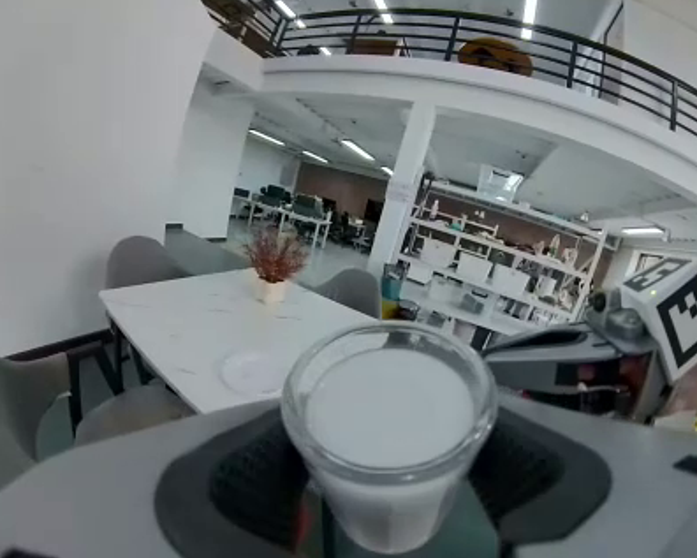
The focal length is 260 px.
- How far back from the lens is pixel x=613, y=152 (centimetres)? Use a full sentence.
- In this image, the depth of pixel x=613, y=152 is roughly 162.9cm.
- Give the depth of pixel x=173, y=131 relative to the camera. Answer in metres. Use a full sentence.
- Pixel x=173, y=131 appears at a camera distance of 1.371m.
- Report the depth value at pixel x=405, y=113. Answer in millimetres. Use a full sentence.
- The distance between the lens and pixel x=405, y=113 is 2940mm.
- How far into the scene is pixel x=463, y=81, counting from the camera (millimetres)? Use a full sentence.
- The camera is separated from pixel x=463, y=81 by 2097mm.
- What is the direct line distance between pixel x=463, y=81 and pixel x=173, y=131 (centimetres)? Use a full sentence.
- The segment joining pixel x=463, y=81 and pixel x=173, y=131 has a length of 258.0cm.
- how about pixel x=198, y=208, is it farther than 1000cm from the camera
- nope
